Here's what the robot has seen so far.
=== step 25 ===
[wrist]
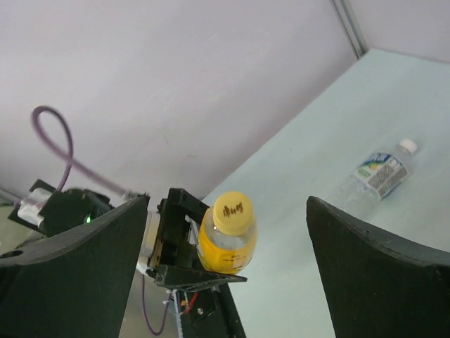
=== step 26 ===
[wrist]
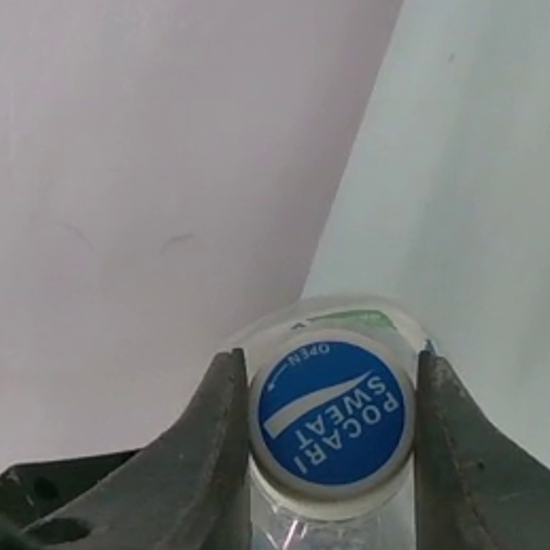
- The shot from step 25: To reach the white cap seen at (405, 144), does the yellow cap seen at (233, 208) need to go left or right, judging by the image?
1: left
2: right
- 2
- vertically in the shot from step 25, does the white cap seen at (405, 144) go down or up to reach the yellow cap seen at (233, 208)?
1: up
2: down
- 2
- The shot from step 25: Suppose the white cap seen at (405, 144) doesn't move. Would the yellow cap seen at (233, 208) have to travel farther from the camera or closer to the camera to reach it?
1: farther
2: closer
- 1
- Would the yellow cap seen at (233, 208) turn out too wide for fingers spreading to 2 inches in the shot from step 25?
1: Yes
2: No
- 2
